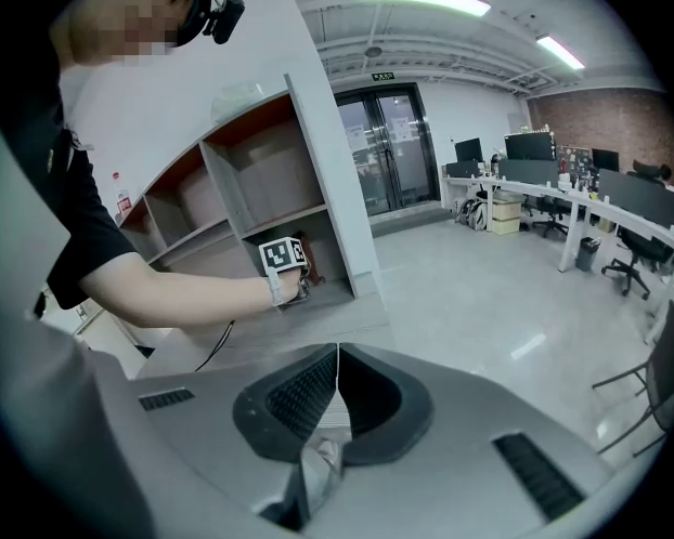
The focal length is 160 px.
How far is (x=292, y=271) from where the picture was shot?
1.196 feet

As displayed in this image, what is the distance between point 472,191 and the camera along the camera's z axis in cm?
224.5

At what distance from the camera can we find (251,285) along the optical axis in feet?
0.948

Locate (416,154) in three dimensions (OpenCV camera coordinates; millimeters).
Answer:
(1460, -2106, 2452)

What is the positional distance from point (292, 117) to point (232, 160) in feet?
0.733

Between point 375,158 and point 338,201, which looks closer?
point 338,201

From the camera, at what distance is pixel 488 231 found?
189.4cm

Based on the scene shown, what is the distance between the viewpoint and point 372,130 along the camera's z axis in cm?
229.6

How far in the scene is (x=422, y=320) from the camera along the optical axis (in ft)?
3.803

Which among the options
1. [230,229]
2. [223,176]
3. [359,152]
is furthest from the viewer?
[359,152]

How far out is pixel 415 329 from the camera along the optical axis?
1.121 metres

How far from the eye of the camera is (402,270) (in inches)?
70.65

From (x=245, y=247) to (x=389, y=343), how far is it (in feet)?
1.419

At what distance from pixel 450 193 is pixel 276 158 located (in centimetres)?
335.9

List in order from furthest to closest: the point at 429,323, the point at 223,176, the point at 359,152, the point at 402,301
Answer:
the point at 359,152
the point at 402,301
the point at 429,323
the point at 223,176

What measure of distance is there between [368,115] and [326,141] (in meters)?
2.953

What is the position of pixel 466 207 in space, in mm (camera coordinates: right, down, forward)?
(2084, -994, 2139)

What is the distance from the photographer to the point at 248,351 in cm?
41.7

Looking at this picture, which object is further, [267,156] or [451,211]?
[451,211]

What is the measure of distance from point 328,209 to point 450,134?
3.571m

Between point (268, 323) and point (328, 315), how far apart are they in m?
0.215

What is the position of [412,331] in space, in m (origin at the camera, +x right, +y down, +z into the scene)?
(0.556, 0.462, 1.112)

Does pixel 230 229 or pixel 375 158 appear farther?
pixel 375 158
